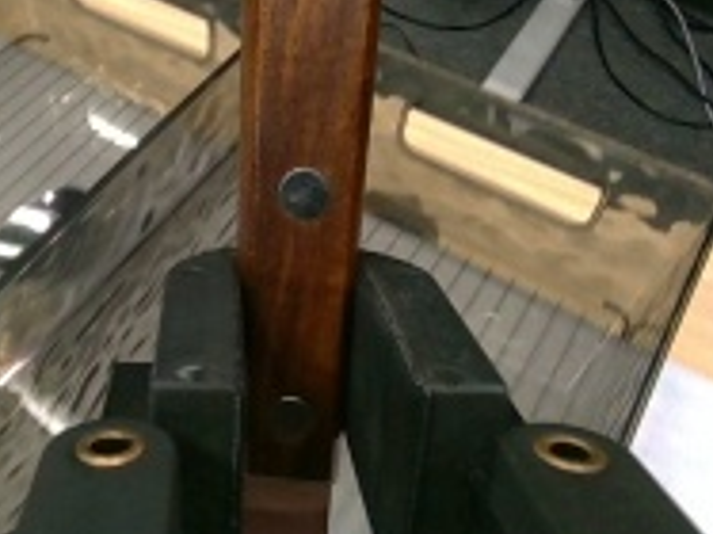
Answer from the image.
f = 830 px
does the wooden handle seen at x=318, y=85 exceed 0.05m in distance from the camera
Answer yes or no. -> Yes
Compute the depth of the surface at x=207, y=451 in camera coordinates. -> Approximately 0.069m
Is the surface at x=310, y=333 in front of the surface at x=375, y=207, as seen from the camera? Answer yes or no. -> Yes
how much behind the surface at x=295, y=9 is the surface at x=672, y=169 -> Approximately 0.231m
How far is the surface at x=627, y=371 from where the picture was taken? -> Approximately 0.307m
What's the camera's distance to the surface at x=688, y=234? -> Approximately 0.317m
